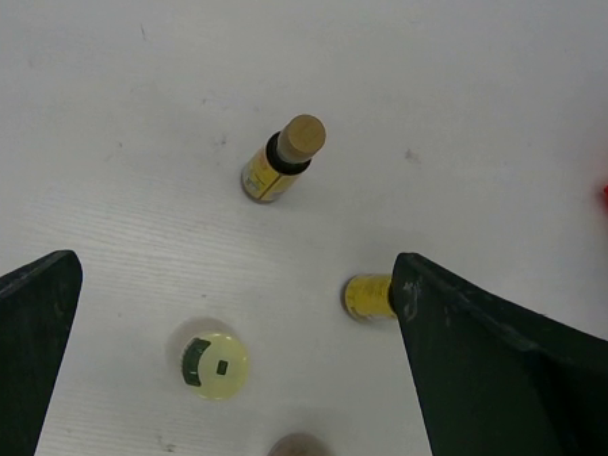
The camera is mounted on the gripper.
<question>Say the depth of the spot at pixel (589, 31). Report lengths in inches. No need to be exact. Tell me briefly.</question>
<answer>Along the camera's viewing axis, the spot at pixel (589, 31) is 25 inches out.</answer>
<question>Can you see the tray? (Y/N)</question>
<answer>N</answer>
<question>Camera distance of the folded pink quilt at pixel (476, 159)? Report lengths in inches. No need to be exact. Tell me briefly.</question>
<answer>I can't find the folded pink quilt in this picture.</answer>
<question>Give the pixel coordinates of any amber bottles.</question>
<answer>(283, 157)</answer>
